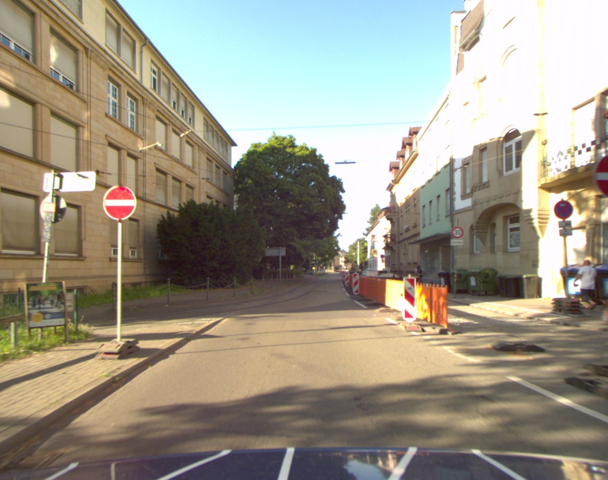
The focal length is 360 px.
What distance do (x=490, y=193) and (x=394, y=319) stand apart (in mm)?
10498

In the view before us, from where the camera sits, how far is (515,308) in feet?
51.3

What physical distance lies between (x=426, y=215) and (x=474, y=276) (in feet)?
34.4

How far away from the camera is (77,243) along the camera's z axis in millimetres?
17544

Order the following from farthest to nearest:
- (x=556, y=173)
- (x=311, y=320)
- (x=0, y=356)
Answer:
(x=556, y=173) > (x=311, y=320) > (x=0, y=356)

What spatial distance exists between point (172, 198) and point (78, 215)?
1029 cm

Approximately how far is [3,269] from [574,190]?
22.4 meters

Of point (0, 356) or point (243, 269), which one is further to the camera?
point (243, 269)

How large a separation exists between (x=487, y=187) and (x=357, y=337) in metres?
14.3

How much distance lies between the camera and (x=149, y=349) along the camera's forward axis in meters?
7.11

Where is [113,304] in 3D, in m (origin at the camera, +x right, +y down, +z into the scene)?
(-8.23, 2.77, 15.02)

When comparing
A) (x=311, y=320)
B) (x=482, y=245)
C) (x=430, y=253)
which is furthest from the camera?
(x=430, y=253)

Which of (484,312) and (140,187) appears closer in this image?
(484,312)

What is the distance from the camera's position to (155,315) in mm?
12756

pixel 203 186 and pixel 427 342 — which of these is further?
pixel 203 186

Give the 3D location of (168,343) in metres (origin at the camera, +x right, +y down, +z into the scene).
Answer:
(-3.06, 2.31, 7.81)

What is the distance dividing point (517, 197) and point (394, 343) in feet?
39.9

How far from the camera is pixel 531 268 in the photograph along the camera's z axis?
16.9 m

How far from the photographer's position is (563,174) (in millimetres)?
15483

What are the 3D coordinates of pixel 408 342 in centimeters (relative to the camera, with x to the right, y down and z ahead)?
(249, 246, 854)

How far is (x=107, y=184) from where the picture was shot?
1994 centimetres

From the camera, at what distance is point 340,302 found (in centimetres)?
2078

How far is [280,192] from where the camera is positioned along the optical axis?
3774 cm
